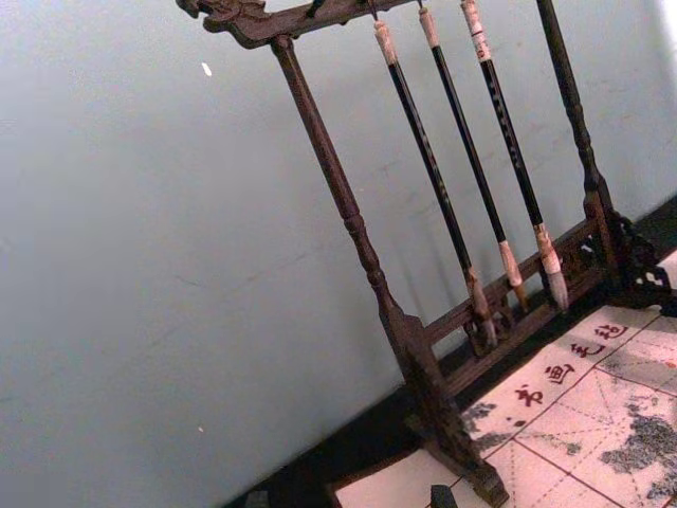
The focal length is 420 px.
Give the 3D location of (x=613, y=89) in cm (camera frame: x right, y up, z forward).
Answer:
(31.5, 18.3, 47.7)

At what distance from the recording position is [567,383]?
0.274 m

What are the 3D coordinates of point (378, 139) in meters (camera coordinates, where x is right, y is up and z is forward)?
(0.036, 0.102, 0.391)

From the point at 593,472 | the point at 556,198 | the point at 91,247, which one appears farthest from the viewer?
the point at 556,198

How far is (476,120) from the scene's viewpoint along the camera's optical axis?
0.423m

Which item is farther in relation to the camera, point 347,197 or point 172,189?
point 172,189

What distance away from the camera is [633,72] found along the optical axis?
1.583 feet

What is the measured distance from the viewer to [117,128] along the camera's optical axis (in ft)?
1.043

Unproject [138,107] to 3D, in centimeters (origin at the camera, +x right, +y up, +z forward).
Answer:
(-15.6, 10.8, 31.9)

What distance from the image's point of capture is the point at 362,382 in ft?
1.452

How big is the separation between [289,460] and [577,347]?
30.0 cm

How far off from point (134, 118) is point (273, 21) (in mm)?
156

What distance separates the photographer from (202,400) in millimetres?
387

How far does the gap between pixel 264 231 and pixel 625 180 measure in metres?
0.452

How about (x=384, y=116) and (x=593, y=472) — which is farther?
(x=384, y=116)

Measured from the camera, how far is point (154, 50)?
1.033 feet

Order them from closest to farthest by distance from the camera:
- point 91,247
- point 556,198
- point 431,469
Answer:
point 431,469
point 91,247
point 556,198

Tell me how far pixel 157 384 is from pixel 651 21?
25.72 inches

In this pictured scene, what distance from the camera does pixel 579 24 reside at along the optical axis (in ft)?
1.447

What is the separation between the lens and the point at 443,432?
0.259 meters

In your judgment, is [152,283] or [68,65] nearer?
[68,65]

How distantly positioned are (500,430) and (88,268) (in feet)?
1.073

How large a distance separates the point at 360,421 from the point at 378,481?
53mm
